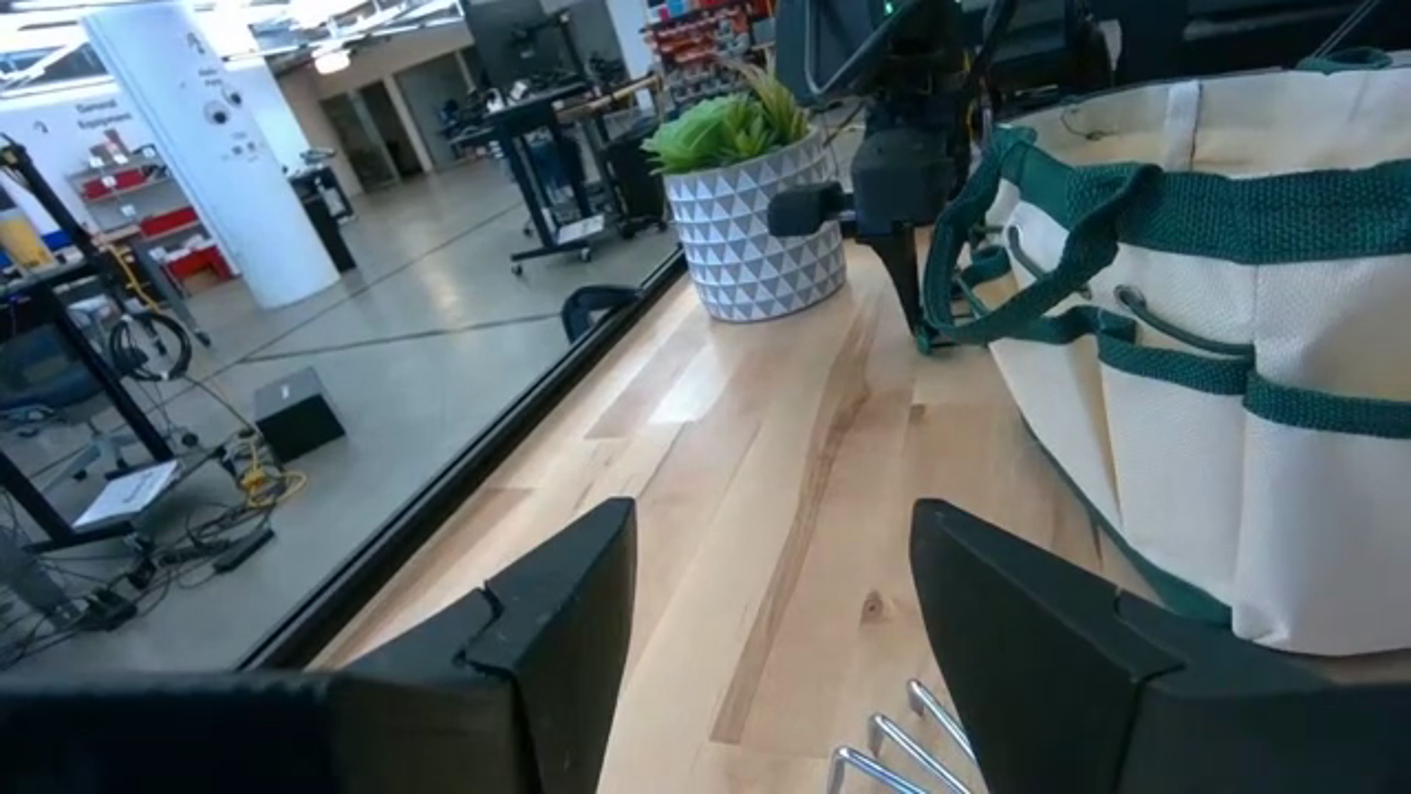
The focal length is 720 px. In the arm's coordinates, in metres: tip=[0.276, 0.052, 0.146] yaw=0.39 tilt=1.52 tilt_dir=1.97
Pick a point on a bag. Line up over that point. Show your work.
Bag: pixel (1182, 217)
Going straight down, the gripper lands: below the image
Error right in the image ≈ 0.109 m
Error up in the image ≈ 0.082 m
Image right, in the arm's axes = (cos(yaw), sin(yaw)) = (cos(0.39), sin(0.39)) = (0.925, 0.380)
Image up, in the arm's axes = (-sin(yaw), cos(yaw)) = (-0.380, 0.925)
Move = error right × image right + error up × image up = 0.109 × (0.925, 0.380) + 0.082 × (-0.380, 0.925) = (0.070, 0.117) m
Target = tip + move = (0.276, 0.052) + (0.070, 0.117) = (0.346, 0.169) m
Length of the move = √(0.070² + 0.117²) = 0.136 m
Lined up before moving (within 0.02 m)? 0.136 ≥ 0.02, so no
